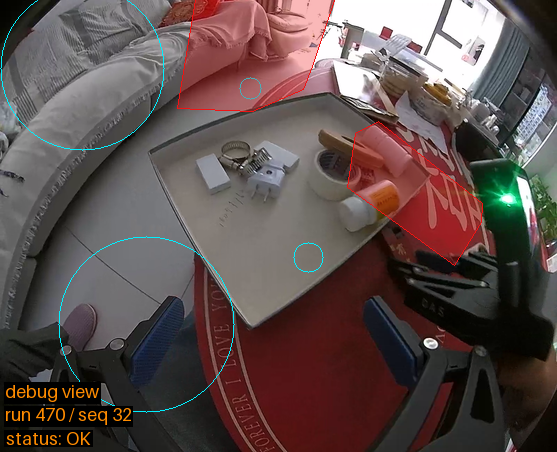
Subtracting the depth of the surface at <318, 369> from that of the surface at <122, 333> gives 345 millimetres.
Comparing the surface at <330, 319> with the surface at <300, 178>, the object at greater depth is the surface at <300, 178>.
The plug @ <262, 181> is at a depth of 198 millimetres.
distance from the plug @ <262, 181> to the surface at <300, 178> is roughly 51 millimetres
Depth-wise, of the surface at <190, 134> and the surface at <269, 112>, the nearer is the surface at <190, 134>.
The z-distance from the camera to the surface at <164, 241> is 640 millimetres.
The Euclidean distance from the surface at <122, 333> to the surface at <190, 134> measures 629 millimetres.
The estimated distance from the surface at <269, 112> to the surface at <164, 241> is 554 millimetres.
